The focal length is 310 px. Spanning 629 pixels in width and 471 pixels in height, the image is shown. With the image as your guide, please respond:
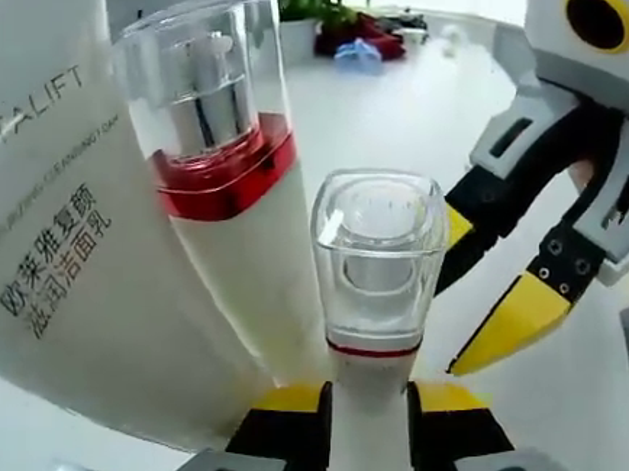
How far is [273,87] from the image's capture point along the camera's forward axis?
0.073 metres

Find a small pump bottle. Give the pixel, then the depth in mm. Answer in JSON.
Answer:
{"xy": [374, 274], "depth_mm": 63}

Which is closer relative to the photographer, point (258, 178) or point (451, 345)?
point (258, 178)

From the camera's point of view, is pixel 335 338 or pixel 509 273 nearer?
pixel 335 338

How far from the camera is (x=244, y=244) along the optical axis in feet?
0.245

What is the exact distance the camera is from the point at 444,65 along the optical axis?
69.0 cm

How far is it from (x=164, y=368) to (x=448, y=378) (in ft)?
0.473

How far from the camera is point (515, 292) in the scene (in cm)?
8.4

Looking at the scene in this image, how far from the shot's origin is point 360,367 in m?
0.082

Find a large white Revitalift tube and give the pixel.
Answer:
(26,199)

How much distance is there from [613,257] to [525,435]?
11.0 cm

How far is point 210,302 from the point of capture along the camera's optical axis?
7.5 cm

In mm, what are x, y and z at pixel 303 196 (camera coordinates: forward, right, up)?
(94, -3, 12)

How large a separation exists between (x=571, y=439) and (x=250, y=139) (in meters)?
0.205

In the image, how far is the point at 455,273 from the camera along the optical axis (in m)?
0.117

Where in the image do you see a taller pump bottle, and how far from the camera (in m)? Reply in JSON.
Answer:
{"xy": [221, 170], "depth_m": 0.067}

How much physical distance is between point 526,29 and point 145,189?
0.144 m

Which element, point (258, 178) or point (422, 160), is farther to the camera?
point (422, 160)

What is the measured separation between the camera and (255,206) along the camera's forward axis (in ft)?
0.240

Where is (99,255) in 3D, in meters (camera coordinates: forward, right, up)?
(0.040, -0.035, -0.003)
